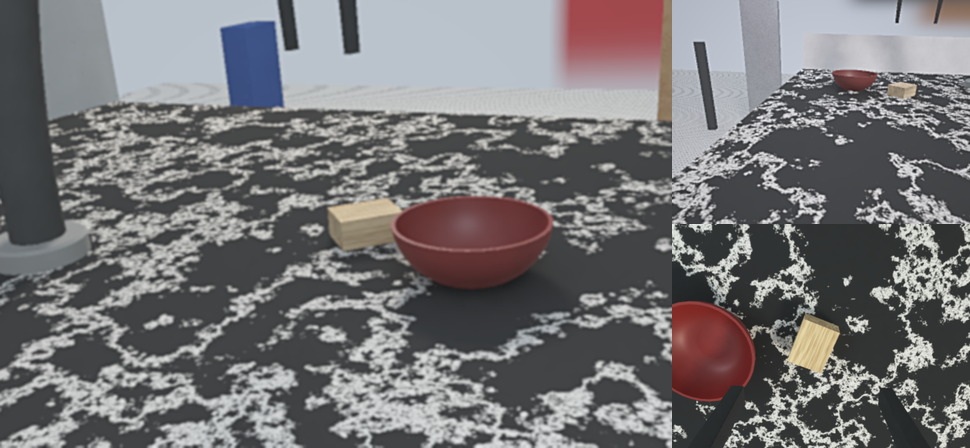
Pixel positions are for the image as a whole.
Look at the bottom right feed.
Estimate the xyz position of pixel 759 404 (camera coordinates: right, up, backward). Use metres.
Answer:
(-0.090, -0.099, -0.347)

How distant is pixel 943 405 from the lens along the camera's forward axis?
1.143 feet

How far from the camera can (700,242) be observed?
0.893ft

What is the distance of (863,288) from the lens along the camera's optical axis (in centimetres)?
29.0

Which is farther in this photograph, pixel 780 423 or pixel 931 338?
pixel 780 423

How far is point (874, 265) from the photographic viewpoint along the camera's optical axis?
0.923ft

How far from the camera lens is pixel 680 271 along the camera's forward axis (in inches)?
11.14

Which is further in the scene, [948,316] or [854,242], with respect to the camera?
[948,316]

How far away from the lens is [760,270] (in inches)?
11.14

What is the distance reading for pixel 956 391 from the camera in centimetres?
34.0

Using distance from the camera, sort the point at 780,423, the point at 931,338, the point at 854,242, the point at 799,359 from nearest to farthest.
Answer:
the point at 854,242 → the point at 799,359 → the point at 931,338 → the point at 780,423

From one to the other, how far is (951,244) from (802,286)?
178mm

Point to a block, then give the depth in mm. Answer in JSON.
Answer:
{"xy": [813, 343], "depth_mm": 286}

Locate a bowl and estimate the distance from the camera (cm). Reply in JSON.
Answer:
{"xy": [709, 351], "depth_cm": 31.4}

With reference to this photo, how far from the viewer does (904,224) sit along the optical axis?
26.6cm

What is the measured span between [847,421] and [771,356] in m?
0.15

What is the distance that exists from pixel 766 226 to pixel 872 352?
199mm

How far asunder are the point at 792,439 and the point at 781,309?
0.20 m

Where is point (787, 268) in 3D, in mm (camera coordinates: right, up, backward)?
(-39, 80, -282)
